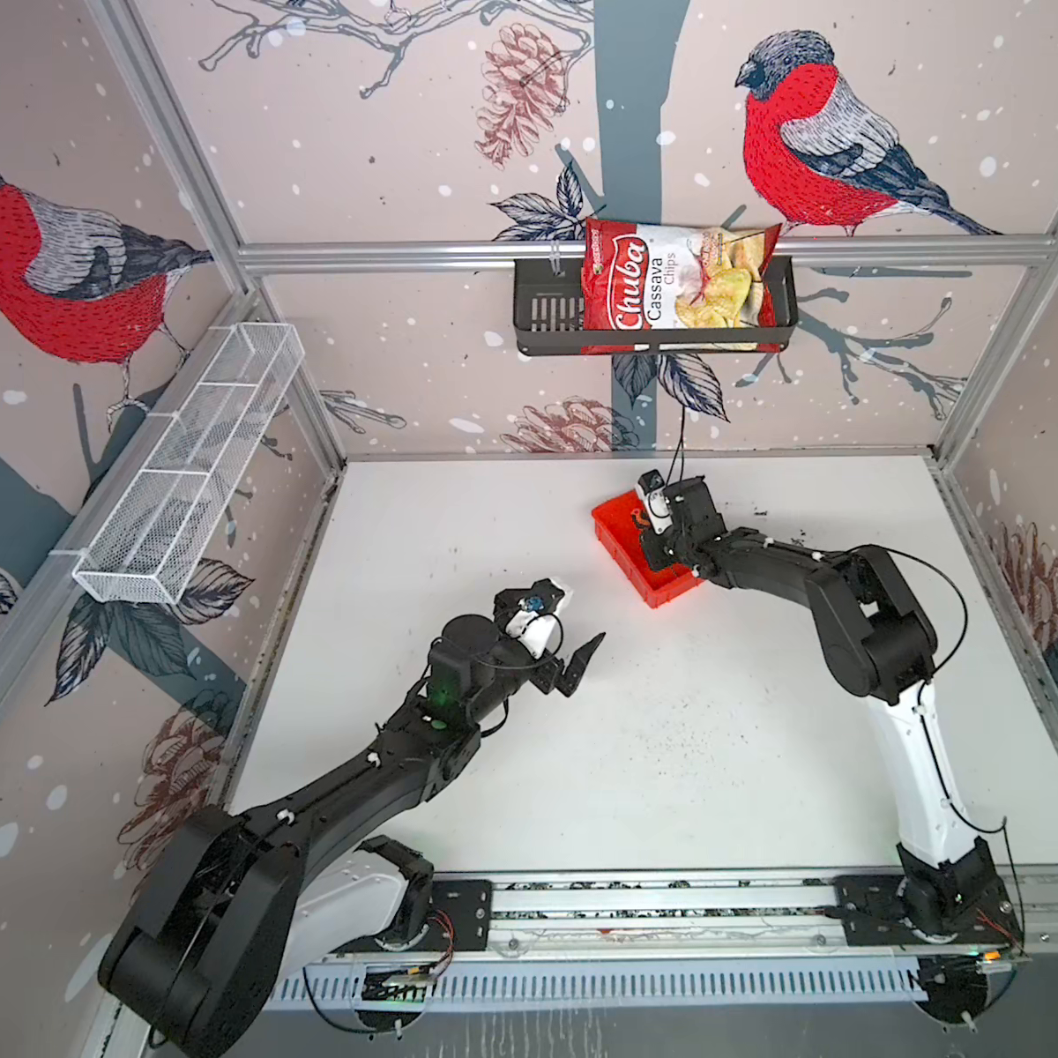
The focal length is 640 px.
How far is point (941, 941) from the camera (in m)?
0.716
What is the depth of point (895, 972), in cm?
71.5
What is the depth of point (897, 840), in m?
0.686
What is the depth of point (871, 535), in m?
1.116
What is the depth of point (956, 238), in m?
0.945
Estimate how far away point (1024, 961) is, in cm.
70.7
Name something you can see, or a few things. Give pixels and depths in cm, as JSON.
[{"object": "red cassava chips bag", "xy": [637, 275], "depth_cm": 89.1}]
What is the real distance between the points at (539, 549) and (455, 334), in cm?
39.0
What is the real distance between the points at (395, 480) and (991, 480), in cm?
109.7
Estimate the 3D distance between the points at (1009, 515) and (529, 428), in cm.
86.5
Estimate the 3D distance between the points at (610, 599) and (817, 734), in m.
0.365
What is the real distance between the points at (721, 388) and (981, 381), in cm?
44.8
